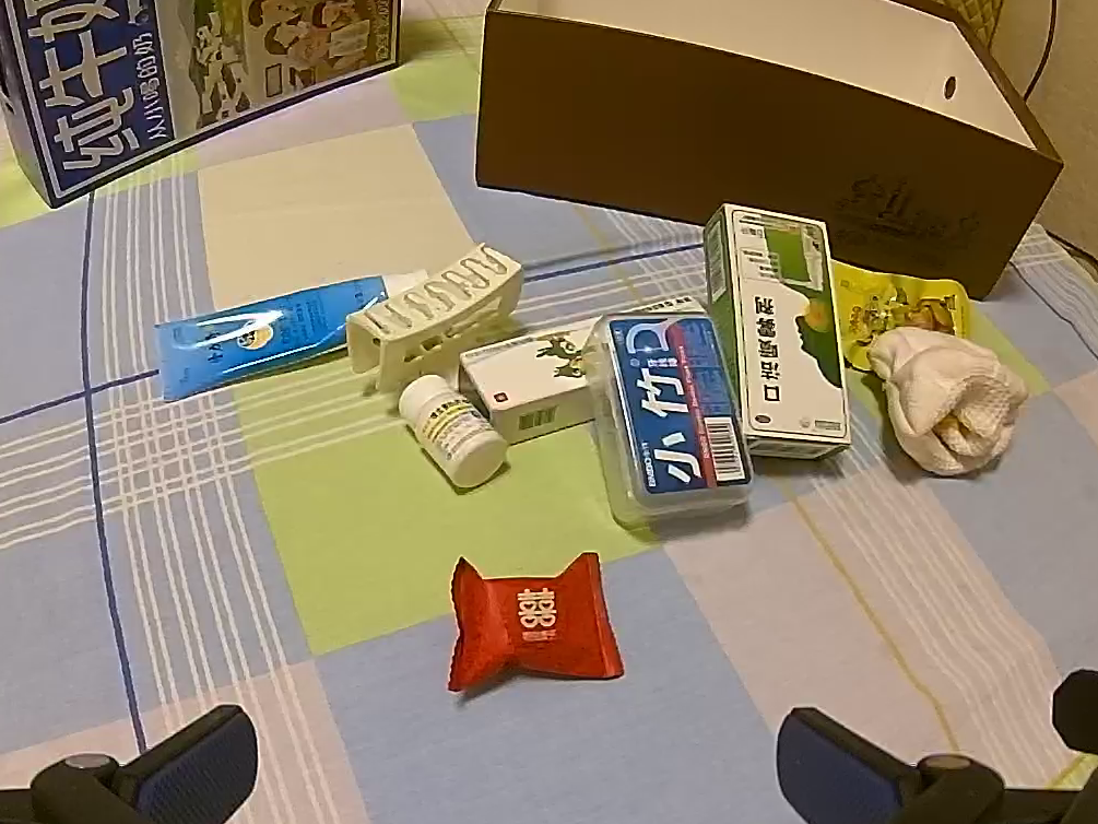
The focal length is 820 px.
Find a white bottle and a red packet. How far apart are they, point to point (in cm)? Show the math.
White bottle: pixel (461, 442), depth ≈ 33.6 cm
Red packet: pixel (540, 624), depth ≈ 29.3 cm
Offset in the image plane ≈ 7.6 cm
Depth offset = 33.6 − 29.3 = 4.3 cm
Straight-line distance = √(offset in the image plane² + depth offset²) = √(7.6² + 4.3²) = 8.7 cm
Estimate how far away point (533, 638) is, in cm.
29.1
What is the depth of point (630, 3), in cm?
56.5
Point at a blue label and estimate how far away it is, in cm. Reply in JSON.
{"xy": [686, 442], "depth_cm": 32.6}
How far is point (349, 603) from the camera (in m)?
0.319
